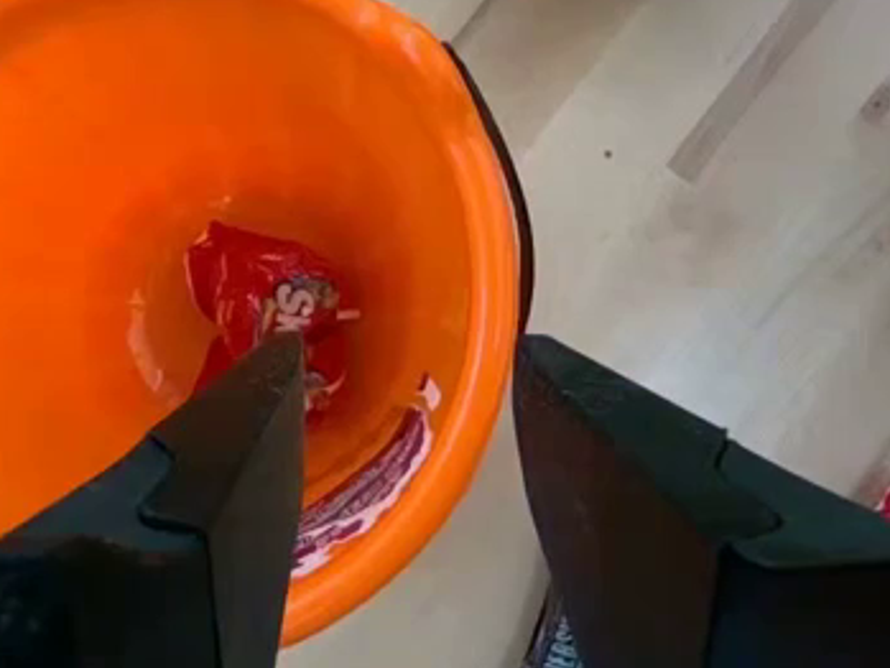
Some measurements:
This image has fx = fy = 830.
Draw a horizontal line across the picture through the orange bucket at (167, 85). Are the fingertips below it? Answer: Yes
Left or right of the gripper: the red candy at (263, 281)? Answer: Left
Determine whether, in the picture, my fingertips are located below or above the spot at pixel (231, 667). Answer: Above
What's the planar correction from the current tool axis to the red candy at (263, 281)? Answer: Left by 1.4 inches and down by 2.4 inches
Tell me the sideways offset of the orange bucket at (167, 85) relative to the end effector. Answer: Left by 2.4 inches
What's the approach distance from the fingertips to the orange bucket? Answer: Around 5.9 inches
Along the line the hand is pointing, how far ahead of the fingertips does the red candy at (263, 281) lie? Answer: Around 6.6 inches
